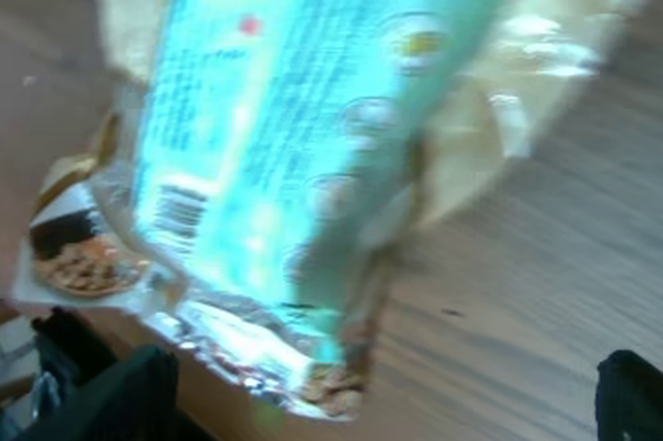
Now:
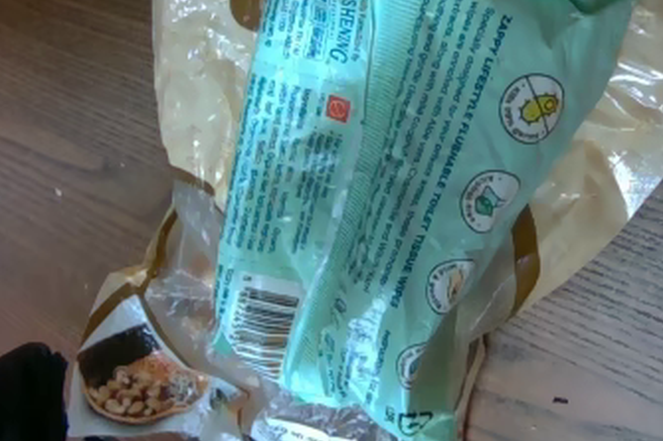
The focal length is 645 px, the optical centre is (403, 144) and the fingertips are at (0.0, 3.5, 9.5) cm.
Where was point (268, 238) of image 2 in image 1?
[182, 138]
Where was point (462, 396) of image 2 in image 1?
[361, 299]
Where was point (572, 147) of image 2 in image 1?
[459, 83]
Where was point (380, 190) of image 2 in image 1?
[278, 105]
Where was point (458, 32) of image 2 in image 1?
out of view
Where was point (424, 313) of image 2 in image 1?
[303, 217]
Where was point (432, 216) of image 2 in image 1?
[321, 132]
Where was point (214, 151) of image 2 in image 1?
[152, 54]
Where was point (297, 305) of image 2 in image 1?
[206, 201]
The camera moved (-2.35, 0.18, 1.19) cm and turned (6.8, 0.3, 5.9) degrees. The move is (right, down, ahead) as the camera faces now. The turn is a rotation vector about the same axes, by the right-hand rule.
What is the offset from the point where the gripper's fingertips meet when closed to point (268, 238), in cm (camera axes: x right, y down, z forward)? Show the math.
Match in image 1: (182, 138)
Lens distortion: small
Without the rotation = (182, 138) rotated by (-6.8, -0.3, -5.9) degrees = (181, 238)
Parallax in x = 181 - 268 = -87 px
Pixels from centre = 181 - 403 = -222 px
Depth = (focal length × move right - pixels from centre × move ahead) / parallax = (645 × (-2.35) - (-222) × 1.19) / (-87) = (-1515.75 - (-264.18)) / (-87) = -1251.57 / (-87) = 14.4 cm
Right of the camera = (x - centre x) × depth / focal length = (268 - 403) × 14.4 / 645 = -3.0 cm
Down from the camera = (y - centre y) × depth / focal length = (238 - 144) × 14.4 / 645 = 2.1 cm
From the fingertips = (right, down, depth) - fingertips = (-3.0, 2.1, 14.4) - (0.0, 3.5, 9.5) = (-3.0, -1.4, 4.9) cm
Between the fingers? no
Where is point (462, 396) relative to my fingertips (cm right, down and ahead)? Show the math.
Match in image 1: (361, 299)
Lens distortion: small
Without the rotation = (361, 299) rotated by (-6.8, -0.3, -5.9) degrees = (377, 387)
Parallax in x = 377 - 462 = -85 px
Pixels from centre = 377 - 403 = -26 px
Depth = (focal length × move right - pixels from centre × move ahead) / parallax = (645 × (-2.35) - (-26) × 1.19) / (-85) = (-1515.75 - (-30.94)) / (-85) = -1484.81 / (-85) = 17.5 cm
Right of the camera = (x - centre x) × depth / focal length = (462 - 403) × 17.5 / 645 = 1.6 cm
Down from the camera = (y - centre y) × depth / focal length = (396 - 144) × 17.5 / 645 = 6.8 cm
From the fingertips = (right, down, depth) - fingertips = (1.6, 6.8, 17.5) - (0.0, 3.5, 9.5) = (1.6, 3.3, 8.0) cm
Between the fingers? no
